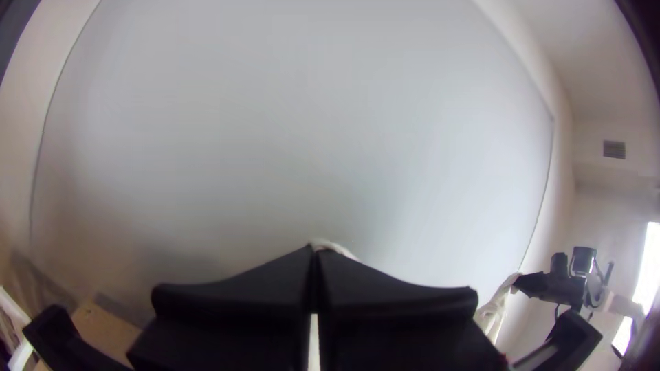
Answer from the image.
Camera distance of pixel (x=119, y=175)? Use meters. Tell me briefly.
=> About 0.360 meters from the camera.
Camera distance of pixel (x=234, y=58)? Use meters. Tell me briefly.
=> About 0.384 meters from the camera.
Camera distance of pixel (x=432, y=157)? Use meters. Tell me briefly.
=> About 0.482 meters from the camera.
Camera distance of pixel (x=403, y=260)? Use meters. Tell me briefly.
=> About 0.514 meters from the camera.
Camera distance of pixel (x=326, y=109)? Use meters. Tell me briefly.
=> About 0.429 meters from the camera.
